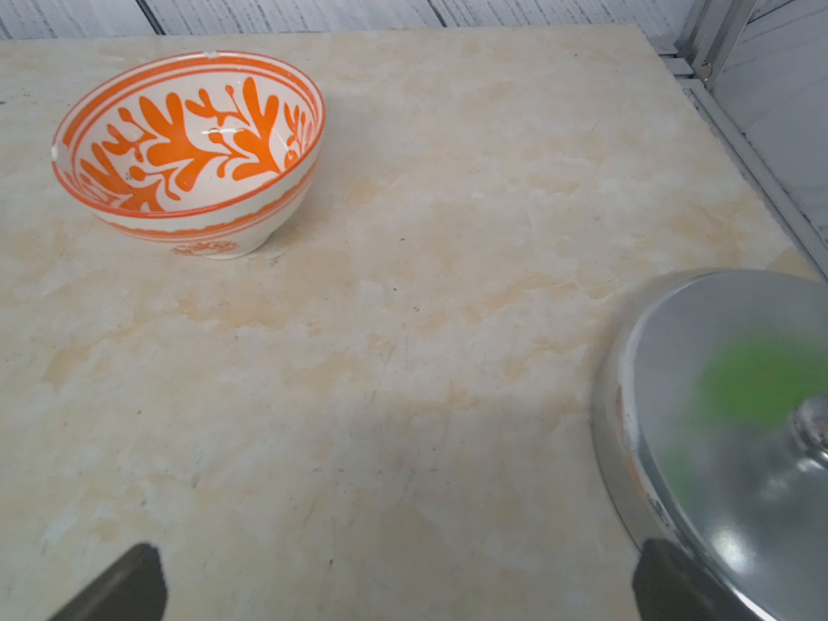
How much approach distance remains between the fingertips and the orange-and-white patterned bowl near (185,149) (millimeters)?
Roughly 188 mm.

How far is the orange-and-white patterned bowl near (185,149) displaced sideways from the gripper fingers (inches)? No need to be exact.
Should be 5 in to the left.

